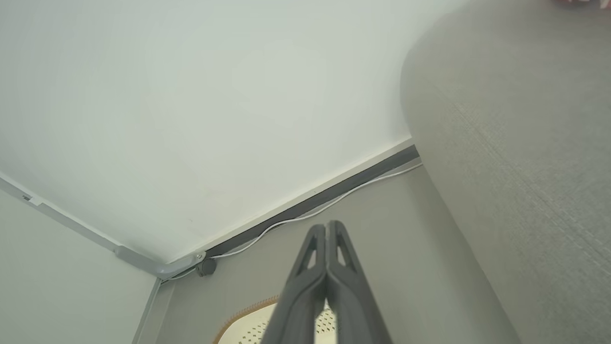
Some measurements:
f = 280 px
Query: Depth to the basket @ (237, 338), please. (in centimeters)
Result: 52.3 cm
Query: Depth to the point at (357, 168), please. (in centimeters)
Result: 79.6 cm
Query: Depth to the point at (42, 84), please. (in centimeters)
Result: 63.1 cm
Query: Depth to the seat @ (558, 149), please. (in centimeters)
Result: 18.2 cm
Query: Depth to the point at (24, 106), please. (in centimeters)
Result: 65.7 cm
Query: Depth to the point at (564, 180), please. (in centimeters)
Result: 17.0 cm
